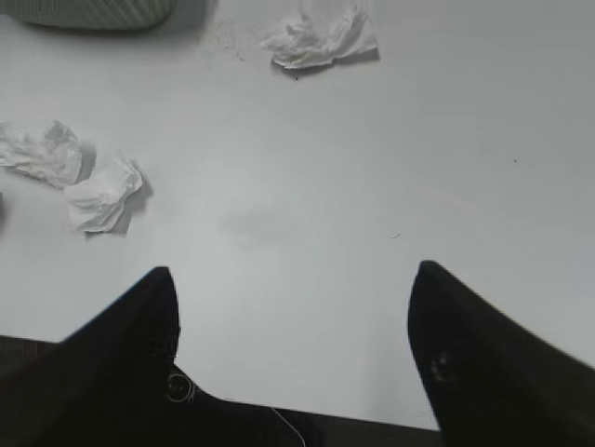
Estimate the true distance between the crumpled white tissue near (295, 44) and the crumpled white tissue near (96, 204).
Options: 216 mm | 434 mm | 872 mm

216 mm

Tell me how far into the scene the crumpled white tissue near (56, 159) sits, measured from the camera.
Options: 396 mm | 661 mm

396 mm

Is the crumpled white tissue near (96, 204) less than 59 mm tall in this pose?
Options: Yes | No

Yes

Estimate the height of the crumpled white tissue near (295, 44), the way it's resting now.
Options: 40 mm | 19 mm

40 mm

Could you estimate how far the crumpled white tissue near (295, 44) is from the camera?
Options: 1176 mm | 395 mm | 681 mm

395 mm

